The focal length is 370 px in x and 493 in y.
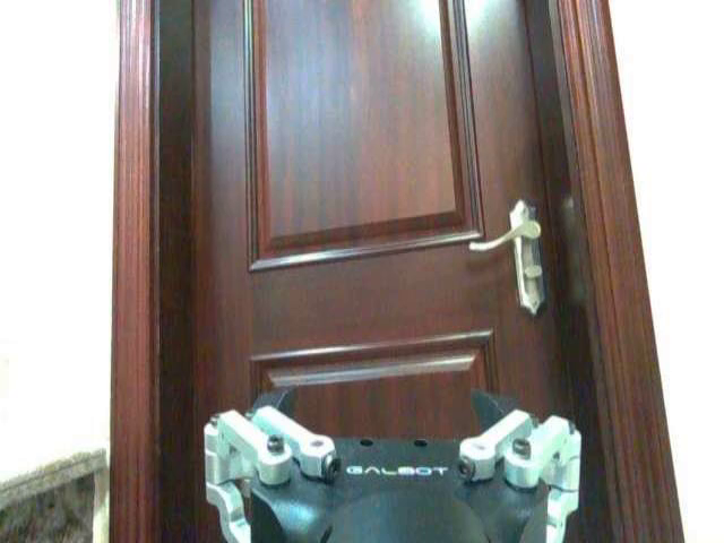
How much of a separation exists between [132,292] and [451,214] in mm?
552

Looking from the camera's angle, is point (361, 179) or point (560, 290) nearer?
point (560, 290)

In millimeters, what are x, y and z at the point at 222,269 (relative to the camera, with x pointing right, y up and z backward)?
(-279, 8, -713)

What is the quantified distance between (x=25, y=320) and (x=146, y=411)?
0.291 meters

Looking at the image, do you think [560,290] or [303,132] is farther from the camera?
[303,132]

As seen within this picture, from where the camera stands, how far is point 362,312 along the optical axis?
2.179 feet

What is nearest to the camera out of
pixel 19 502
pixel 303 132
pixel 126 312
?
pixel 19 502

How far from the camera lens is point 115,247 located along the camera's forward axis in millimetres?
626

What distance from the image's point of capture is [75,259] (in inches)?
26.37

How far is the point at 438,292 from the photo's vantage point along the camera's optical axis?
2.121 feet

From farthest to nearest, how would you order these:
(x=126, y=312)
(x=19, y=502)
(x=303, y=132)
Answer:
(x=303, y=132) → (x=126, y=312) → (x=19, y=502)

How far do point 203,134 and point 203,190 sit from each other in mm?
90

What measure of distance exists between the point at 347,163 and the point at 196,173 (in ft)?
1.014

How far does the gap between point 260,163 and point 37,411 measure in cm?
49.7

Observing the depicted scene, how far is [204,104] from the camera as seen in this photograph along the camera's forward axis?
75.6cm

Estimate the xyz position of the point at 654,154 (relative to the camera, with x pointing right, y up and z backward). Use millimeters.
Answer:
(408, 128, -522)

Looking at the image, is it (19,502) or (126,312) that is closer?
(19,502)

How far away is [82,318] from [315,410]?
1.414 feet

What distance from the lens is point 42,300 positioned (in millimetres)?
667

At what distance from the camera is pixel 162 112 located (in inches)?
26.29

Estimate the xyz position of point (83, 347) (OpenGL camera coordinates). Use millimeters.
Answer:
(-492, -95, -638)

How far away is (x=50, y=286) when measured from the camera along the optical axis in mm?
670

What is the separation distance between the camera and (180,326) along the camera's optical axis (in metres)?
0.665
